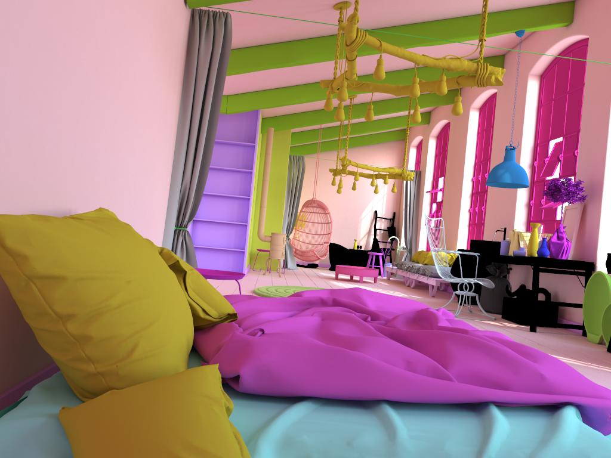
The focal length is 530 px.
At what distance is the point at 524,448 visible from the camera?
1.59 metres

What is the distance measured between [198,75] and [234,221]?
4.94m

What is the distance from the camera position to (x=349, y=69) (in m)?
4.87

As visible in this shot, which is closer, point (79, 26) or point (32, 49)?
point (32, 49)

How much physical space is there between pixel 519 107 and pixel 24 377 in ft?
25.6

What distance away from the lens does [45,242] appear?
1510mm

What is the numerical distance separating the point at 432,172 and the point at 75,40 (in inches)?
444

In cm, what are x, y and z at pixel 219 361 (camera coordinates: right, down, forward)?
(-29, 43, 178)

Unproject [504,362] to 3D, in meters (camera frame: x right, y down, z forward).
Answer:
(0.74, 0.48, 1.98)

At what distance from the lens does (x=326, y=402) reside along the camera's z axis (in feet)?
5.93

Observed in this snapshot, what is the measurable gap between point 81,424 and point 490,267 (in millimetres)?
6701

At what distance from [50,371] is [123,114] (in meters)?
1.49

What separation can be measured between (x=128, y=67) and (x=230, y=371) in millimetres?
2105

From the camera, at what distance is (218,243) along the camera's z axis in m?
9.49

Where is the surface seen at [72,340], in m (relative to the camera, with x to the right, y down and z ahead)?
(-0.67, 0.31, 1.53)

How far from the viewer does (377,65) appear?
14.3 ft

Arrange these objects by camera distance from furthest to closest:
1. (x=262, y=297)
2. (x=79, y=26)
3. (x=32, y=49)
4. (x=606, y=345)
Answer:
1. (x=606, y=345)
2. (x=262, y=297)
3. (x=79, y=26)
4. (x=32, y=49)

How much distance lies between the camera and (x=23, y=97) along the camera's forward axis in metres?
1.86

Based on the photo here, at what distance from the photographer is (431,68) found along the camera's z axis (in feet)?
28.5

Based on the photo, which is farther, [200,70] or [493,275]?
[493,275]

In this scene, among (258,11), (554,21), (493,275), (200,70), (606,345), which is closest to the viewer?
(200,70)

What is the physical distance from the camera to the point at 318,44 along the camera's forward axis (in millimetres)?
6539
